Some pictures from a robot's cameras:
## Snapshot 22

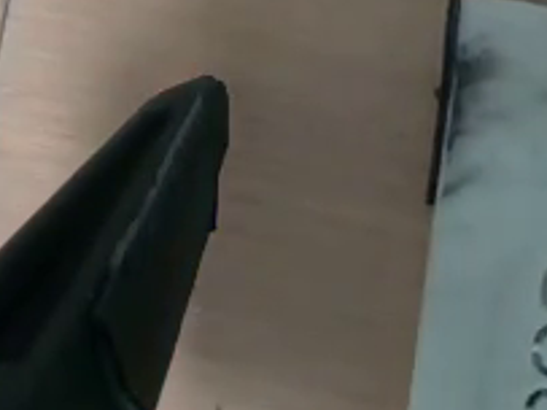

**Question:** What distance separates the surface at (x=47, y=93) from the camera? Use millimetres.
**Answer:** approx. 158mm

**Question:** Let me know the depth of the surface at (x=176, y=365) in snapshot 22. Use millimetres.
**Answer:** approx. 151mm

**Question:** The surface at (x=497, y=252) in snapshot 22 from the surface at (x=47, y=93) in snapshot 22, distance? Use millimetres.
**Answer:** approx. 80mm

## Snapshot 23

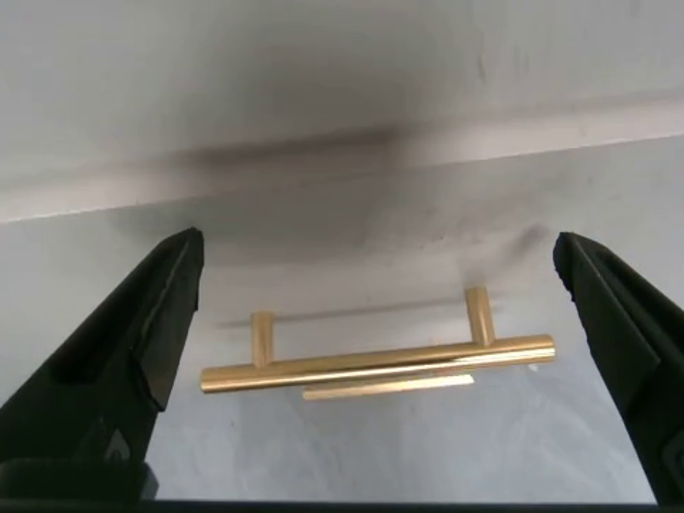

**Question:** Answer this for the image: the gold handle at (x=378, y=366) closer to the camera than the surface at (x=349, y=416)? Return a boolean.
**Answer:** true

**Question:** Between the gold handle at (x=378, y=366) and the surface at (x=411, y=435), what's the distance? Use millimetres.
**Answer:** approx. 452mm

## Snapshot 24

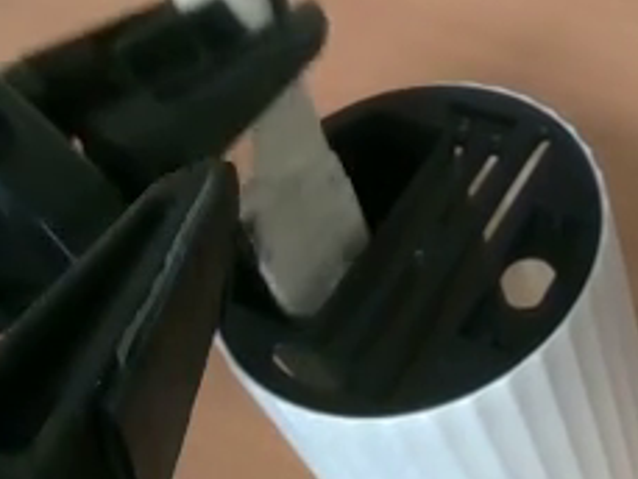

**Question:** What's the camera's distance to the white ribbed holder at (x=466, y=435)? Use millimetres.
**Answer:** approx. 302mm

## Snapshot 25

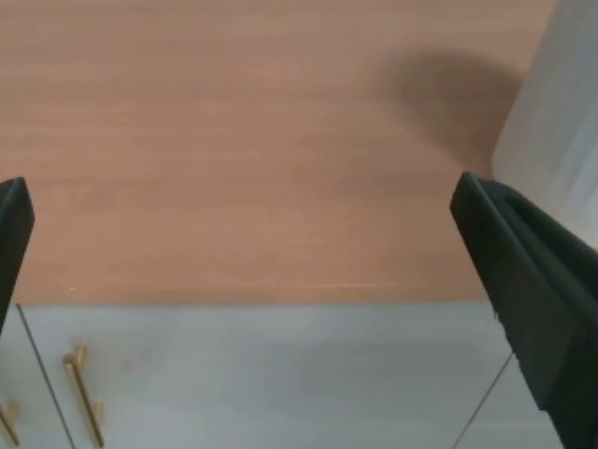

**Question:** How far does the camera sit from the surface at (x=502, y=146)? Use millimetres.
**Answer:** approx. 507mm

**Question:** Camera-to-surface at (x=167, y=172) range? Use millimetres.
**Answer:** approx. 483mm

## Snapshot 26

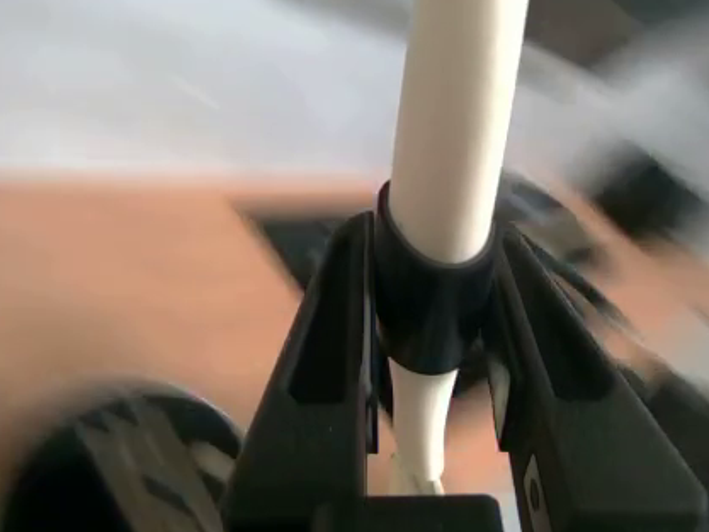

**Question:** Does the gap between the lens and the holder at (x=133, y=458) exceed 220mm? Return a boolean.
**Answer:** true

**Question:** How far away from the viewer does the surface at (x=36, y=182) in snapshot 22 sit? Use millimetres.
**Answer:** approx. 157mm

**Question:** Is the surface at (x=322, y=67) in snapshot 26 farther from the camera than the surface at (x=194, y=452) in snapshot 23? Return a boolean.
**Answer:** true

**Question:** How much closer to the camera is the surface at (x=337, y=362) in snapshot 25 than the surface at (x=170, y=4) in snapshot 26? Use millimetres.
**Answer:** 144mm

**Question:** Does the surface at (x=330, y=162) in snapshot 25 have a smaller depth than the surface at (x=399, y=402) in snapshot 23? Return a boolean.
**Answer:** true

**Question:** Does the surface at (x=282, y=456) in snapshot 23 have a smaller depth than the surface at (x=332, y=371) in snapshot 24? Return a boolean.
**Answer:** false

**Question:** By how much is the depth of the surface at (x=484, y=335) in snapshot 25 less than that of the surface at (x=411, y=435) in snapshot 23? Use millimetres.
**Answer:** 131mm

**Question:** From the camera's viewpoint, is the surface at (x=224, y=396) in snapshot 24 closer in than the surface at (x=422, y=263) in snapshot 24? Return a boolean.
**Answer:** false

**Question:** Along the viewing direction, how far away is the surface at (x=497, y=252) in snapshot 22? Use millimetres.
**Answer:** approx. 123mm

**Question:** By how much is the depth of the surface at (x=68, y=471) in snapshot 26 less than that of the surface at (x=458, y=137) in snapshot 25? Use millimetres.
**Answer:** 264mm

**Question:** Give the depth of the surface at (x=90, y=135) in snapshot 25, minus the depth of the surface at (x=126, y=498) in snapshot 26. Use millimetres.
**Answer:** 210mm

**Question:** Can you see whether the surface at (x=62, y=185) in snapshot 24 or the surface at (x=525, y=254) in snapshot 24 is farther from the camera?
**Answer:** the surface at (x=525, y=254) in snapshot 24

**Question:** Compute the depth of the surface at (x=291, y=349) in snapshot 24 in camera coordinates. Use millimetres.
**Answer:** approx. 320mm

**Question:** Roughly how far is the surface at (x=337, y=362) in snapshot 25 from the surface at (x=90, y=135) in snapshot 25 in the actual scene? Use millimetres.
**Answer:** approx. 300mm

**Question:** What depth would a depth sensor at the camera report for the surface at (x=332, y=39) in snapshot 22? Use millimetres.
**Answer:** approx. 149mm

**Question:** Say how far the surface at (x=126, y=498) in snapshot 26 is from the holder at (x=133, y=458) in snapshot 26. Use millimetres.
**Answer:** approx. 23mm

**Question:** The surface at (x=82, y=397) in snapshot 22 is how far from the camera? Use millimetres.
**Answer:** approx. 92mm

